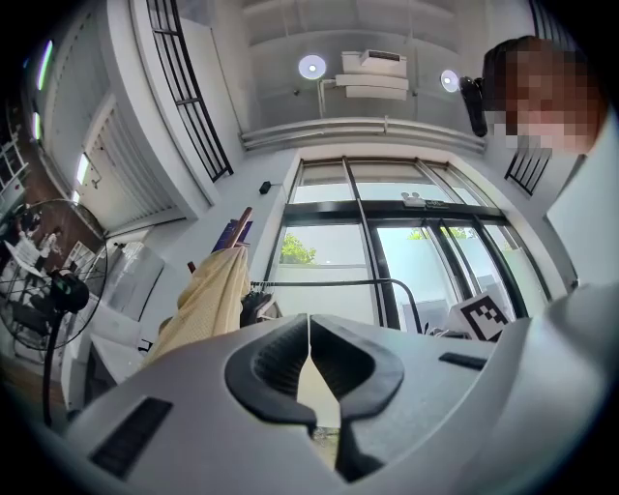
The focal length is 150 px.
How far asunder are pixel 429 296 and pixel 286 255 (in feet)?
4.563

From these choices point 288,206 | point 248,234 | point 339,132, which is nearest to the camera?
point 248,234

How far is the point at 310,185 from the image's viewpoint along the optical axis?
2573 millimetres

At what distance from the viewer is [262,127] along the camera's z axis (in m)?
3.009

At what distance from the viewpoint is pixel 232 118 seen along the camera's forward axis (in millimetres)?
2481

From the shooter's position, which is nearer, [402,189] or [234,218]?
[234,218]

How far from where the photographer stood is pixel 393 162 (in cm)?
284.9

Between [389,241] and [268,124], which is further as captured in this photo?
[268,124]

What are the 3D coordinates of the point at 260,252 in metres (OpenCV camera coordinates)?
(-0.393, 0.092, 1.204)

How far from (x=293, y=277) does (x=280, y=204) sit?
35.02 inches

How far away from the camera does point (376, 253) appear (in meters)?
1.291

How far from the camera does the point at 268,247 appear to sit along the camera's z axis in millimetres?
1355

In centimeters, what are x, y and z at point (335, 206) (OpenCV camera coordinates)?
(34.2, -43.2, 171.8)

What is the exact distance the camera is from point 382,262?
1.233 meters

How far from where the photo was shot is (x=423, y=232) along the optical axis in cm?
140.3

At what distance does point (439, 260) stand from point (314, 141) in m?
3.145

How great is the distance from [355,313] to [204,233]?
1.673 m

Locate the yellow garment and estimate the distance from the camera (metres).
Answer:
(208, 299), 0.305 metres
